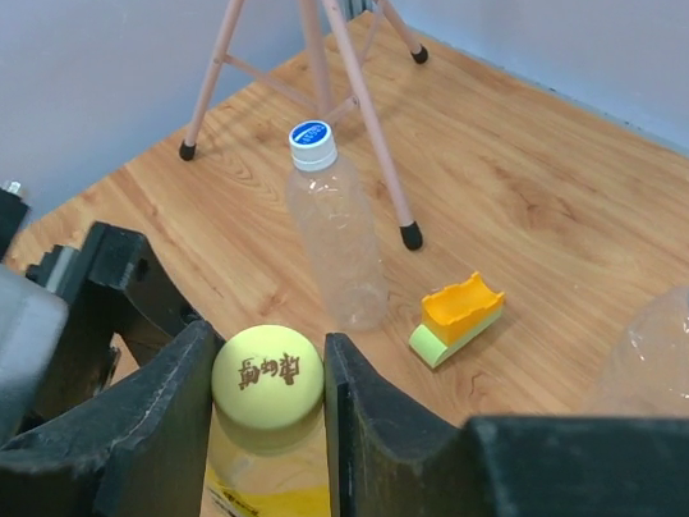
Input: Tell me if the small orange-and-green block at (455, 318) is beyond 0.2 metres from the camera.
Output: Yep.
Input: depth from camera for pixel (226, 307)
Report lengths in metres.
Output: Estimated at 0.551 metres.
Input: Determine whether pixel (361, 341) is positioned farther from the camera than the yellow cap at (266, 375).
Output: Yep.
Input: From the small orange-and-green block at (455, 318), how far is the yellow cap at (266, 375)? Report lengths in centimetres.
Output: I get 32.8 centimetres.
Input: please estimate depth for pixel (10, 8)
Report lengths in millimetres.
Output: Maybe 555 millimetres.
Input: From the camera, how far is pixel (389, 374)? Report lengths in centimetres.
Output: 48.9 centimetres from the camera.
